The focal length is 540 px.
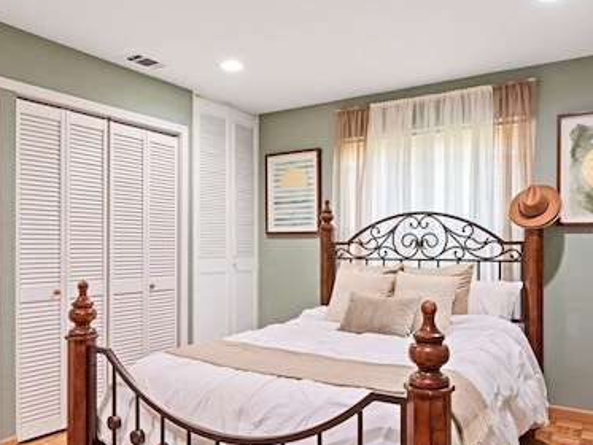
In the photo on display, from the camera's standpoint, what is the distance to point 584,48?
3.45 metres

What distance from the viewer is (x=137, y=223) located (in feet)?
13.2

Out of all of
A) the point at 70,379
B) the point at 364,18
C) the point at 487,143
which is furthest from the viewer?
the point at 487,143

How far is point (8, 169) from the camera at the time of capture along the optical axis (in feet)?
10.7

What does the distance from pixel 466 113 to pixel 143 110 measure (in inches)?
94.8

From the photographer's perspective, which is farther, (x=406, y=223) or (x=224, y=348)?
(x=406, y=223)

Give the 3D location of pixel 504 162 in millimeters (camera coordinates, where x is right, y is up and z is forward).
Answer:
(1494, 424, 3816)

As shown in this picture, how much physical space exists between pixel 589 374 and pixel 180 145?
344cm

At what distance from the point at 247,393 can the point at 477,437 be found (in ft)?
2.92

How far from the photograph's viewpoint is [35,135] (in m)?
3.40

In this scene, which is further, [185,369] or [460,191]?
[460,191]

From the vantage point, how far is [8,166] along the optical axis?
10.7 ft

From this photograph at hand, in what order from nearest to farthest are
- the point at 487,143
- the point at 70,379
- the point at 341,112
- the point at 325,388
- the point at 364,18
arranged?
the point at 325,388 → the point at 70,379 → the point at 364,18 → the point at 487,143 → the point at 341,112

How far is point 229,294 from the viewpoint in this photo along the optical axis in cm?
479

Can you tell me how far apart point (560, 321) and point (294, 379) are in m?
2.33

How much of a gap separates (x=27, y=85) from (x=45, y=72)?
0.16 meters

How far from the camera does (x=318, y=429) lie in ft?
5.79

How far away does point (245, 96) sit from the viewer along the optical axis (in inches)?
182

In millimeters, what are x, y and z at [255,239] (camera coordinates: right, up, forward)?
(-392, -165, 5147)

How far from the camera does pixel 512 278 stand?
3.73 m

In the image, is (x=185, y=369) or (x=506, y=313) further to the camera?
(x=506, y=313)

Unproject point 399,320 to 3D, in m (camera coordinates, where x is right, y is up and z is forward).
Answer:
(0.59, -0.56, 3.03)

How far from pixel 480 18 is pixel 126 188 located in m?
2.60
